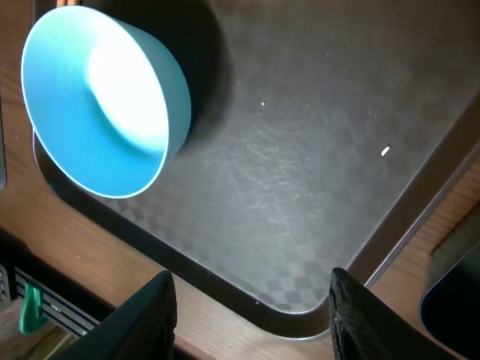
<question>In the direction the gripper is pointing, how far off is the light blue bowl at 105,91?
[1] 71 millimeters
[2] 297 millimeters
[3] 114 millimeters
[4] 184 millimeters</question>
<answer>[4]</answer>
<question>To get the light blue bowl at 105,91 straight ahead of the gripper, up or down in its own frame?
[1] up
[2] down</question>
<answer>[1]</answer>
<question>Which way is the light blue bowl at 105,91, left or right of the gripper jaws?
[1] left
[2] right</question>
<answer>[1]</answer>
